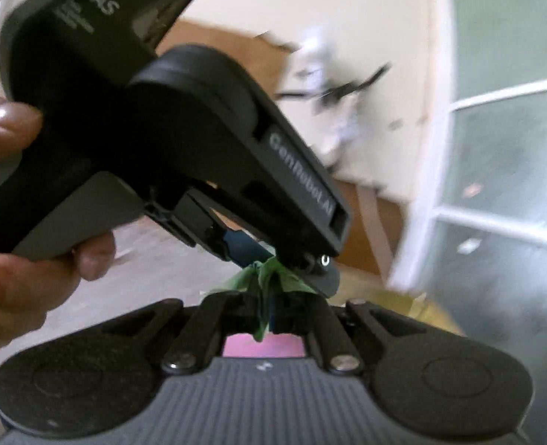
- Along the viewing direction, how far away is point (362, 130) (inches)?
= 22.8
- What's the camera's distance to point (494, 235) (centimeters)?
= 39.2
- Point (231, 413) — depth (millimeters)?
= 42
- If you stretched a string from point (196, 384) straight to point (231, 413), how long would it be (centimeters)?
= 1.1
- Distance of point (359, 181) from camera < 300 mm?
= no
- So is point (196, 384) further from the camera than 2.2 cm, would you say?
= yes
